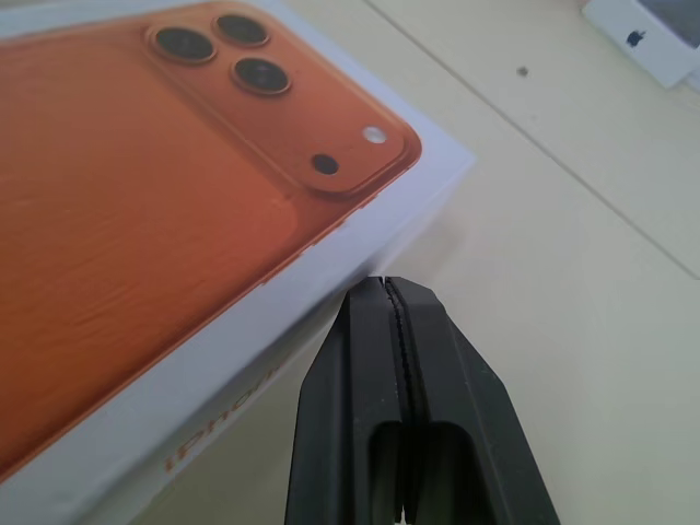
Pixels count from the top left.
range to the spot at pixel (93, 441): 0.06 m
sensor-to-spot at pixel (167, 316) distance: 0.07 m
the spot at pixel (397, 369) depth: 0.07 m
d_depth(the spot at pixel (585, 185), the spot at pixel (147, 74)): 0.12 m
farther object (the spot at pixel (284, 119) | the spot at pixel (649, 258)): the spot at pixel (649, 258)
